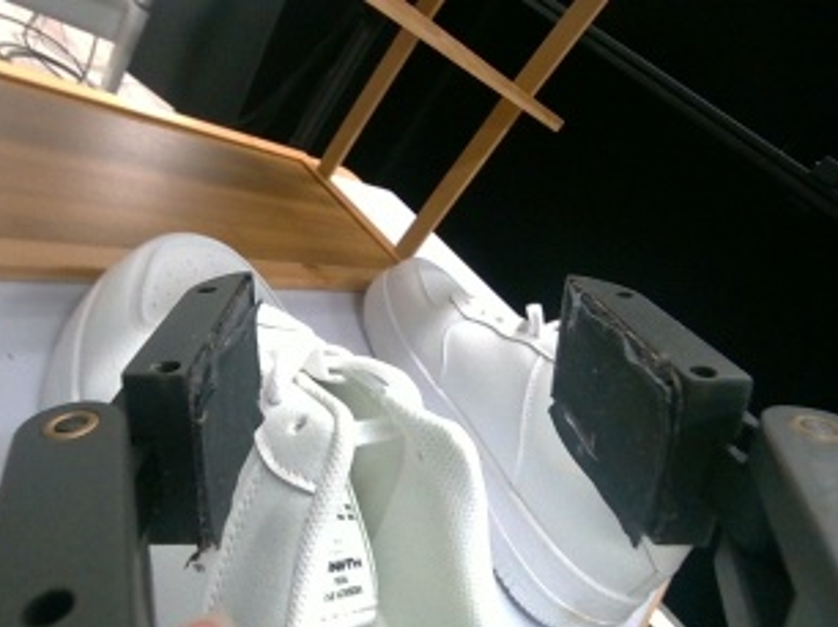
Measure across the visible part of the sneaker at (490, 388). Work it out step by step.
True size ≈ 25.6 cm
Edges: (414, 261), (627, 619)
Size in the image = √((627 − 414)² + (619 − 261)²) = 417 px
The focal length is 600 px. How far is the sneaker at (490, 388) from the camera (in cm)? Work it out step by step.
Distance = focal length × true size / size in the image = 600 × 25.6 / 417 = 36.8 cm
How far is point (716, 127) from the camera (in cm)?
117.6
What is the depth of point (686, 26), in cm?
121.0
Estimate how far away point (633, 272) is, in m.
1.272
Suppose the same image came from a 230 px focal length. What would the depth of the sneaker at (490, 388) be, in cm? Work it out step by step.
Distance = focal length × true size / size in the image = 230 × 25.6 / 417 = 14.1 cm
